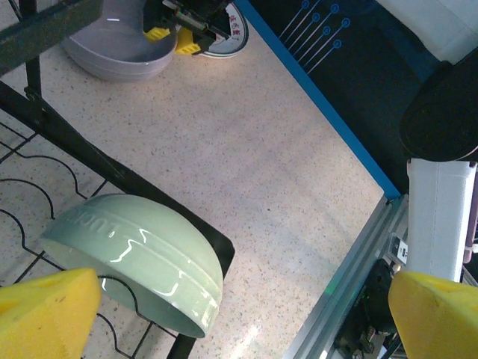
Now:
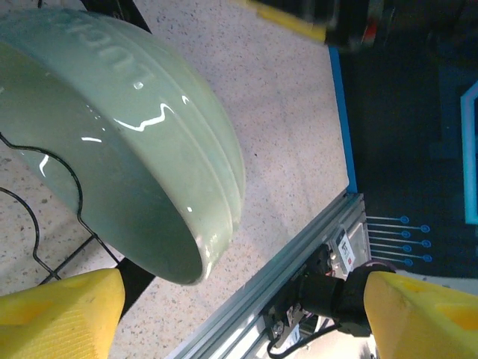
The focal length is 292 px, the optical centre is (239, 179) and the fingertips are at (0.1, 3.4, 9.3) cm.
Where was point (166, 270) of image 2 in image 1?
[199, 335]
